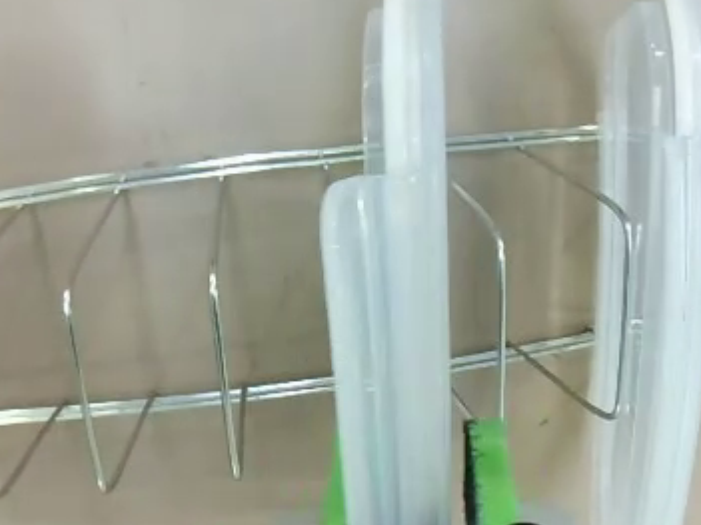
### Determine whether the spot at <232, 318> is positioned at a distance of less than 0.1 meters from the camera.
No.

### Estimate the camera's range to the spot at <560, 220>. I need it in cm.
28.5 centimeters.

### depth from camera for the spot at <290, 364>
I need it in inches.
11.2 inches.

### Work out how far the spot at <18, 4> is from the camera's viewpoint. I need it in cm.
23.6 centimeters.

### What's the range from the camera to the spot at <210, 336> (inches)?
10.9 inches.

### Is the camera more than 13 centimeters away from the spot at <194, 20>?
Yes.

